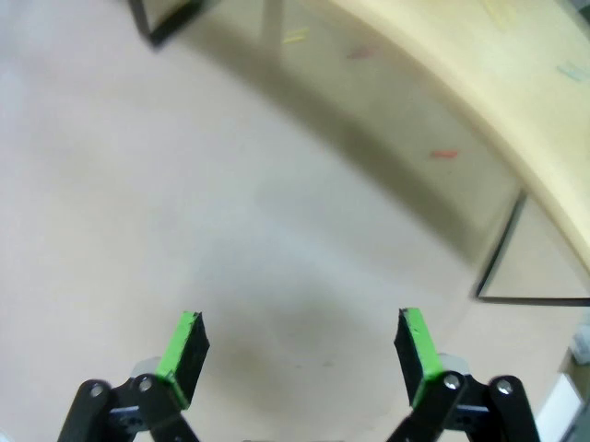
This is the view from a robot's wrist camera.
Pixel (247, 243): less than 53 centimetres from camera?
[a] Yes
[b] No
[a]
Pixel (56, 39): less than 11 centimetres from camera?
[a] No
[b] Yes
[a]
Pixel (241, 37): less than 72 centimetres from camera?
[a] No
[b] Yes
[b]
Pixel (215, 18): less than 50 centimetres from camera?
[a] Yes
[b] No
[a]
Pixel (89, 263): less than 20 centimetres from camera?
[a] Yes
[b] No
[b]
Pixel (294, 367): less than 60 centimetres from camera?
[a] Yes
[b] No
[a]
